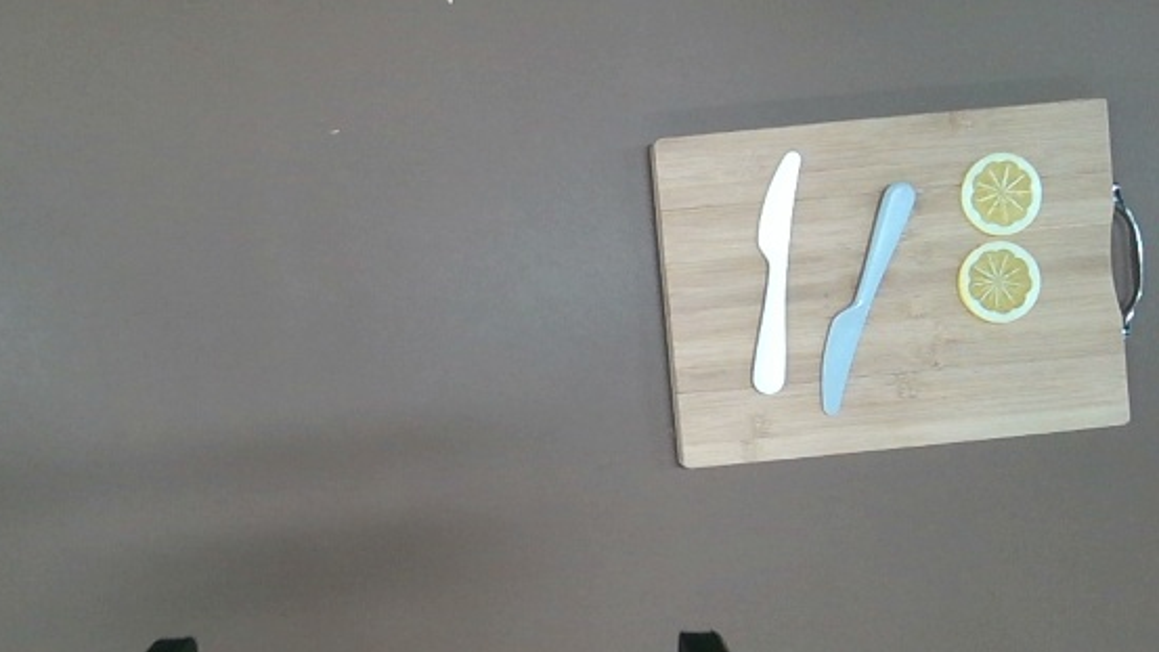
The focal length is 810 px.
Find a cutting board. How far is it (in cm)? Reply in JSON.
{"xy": [942, 376], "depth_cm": 58.0}
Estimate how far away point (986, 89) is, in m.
0.586
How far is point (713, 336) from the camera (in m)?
0.579
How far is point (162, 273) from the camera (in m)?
0.592
